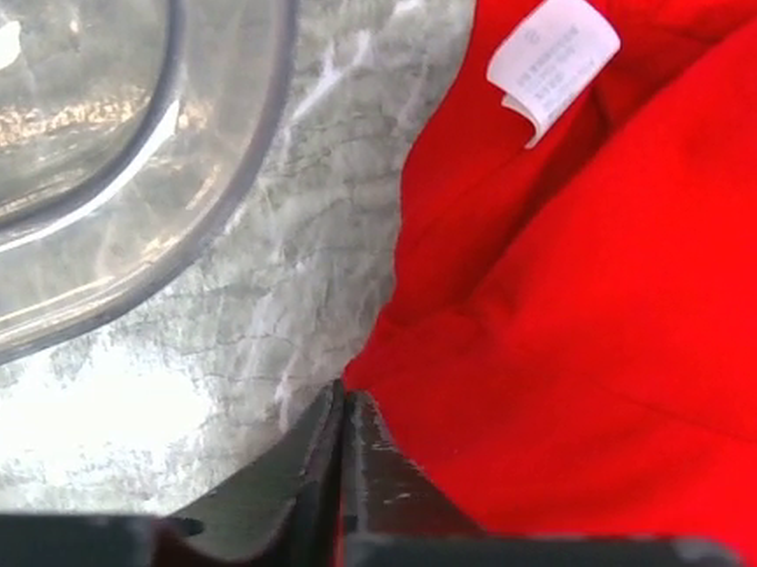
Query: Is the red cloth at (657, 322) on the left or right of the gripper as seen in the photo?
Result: Right!
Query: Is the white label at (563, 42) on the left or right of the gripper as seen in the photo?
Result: Right!
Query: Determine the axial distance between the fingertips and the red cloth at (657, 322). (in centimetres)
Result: Around 3.0 centimetres forward.
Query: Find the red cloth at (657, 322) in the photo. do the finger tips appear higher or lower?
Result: In the photo, the finger tips appear lower than the red cloth at (657, 322).
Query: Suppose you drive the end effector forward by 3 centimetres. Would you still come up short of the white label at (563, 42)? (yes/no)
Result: Yes.
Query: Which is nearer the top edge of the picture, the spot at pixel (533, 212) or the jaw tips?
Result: The spot at pixel (533, 212) is closer to the top edge than the jaw tips.
